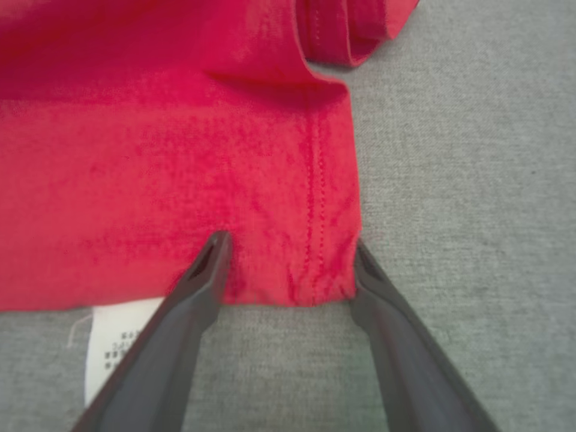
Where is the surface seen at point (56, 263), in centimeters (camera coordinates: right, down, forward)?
(-7.6, 1.6, 9.2)

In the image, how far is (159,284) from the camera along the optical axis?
0.092 m

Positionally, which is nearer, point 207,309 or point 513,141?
point 207,309

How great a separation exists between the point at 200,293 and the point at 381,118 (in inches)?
3.81

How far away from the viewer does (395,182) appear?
0.358ft

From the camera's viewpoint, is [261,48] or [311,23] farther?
[311,23]

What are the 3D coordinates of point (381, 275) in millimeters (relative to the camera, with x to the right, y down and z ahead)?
(27, 17, 86)

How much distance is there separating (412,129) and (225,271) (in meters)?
0.091

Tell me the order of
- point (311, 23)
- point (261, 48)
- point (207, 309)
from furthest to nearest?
point (311, 23), point (261, 48), point (207, 309)

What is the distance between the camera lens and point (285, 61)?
10.2cm

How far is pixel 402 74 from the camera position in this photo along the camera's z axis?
0.133 meters

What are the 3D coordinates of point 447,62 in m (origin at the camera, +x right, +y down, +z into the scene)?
(0.073, -0.071, 0.137)

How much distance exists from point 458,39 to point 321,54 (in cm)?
7.1

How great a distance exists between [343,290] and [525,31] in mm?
168

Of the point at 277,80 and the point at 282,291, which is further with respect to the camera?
the point at 277,80

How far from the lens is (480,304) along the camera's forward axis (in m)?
0.092

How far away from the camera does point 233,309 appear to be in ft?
0.300

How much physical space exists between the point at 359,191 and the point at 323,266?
0.100 ft

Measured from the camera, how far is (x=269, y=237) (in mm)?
99

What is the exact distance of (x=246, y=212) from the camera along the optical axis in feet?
0.335

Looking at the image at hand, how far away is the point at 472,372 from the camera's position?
0.085 meters

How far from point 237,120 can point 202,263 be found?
0.196 ft

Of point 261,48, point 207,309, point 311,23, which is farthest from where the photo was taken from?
point 311,23
